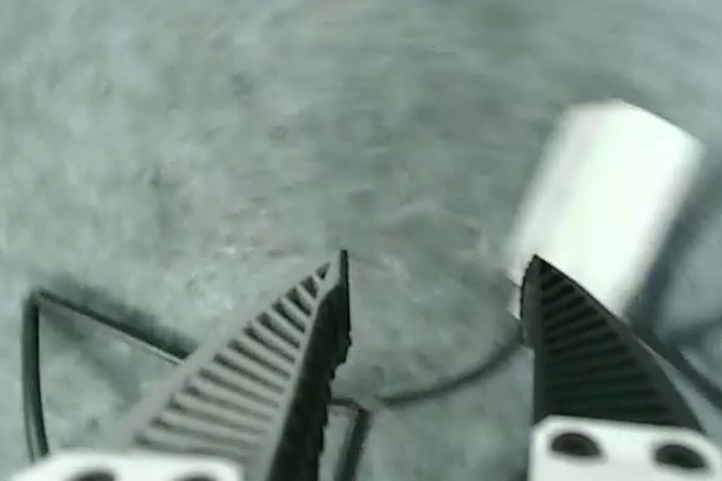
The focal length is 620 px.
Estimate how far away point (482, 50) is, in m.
0.147
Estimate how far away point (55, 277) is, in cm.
13.9
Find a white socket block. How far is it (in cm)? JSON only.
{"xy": [613, 181], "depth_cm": 14.8}
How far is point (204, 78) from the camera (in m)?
0.142
